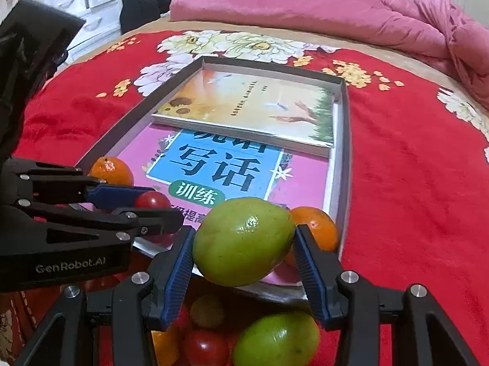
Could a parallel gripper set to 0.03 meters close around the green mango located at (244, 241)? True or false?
False
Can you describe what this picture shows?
A black robotic gripper holds a yellowish-green fruit above a red floral cloth, with books in a tray and more colourful fruits around it.
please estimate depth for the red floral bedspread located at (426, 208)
The estimated depth of the red floral bedspread located at (426, 208) from the camera is 0.182 meters.
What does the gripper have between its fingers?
It is holding a yellowish-green, mango-like fruit.
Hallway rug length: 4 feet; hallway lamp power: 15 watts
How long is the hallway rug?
The hallway rug is 4 feet long.
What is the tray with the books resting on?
A red floral cloth
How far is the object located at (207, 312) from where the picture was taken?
In this image, the depth of the object located at (207, 312) is roughly 0.127 meters.
